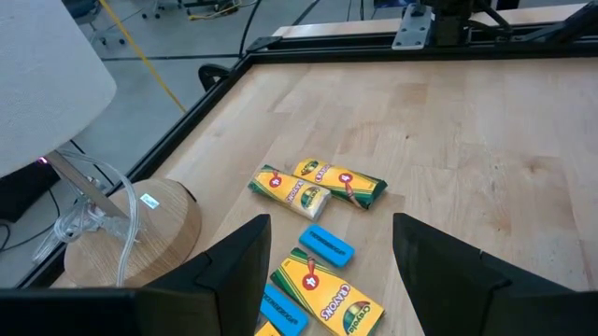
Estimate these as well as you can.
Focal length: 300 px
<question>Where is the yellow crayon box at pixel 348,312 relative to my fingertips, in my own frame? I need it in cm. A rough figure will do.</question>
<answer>Right: 3 centimeters, down: 13 centimeters and forward: 9 centimeters.</answer>
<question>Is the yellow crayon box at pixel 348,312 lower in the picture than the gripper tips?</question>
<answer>Yes.</answer>
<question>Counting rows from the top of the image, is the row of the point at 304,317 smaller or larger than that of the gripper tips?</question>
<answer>Larger.</answer>
